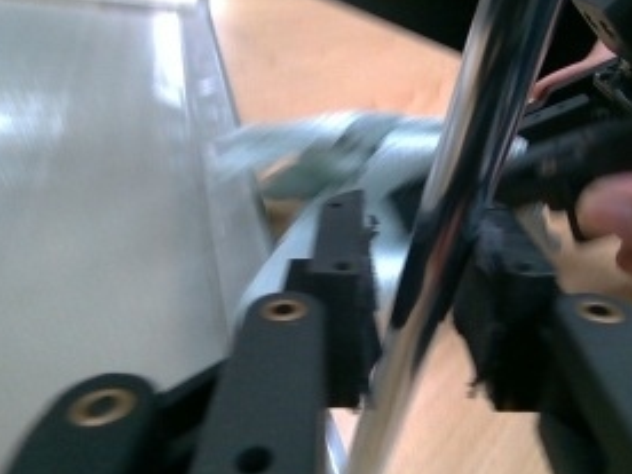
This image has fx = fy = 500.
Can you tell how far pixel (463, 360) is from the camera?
It's 193 millimetres away.
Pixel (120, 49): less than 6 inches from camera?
No.
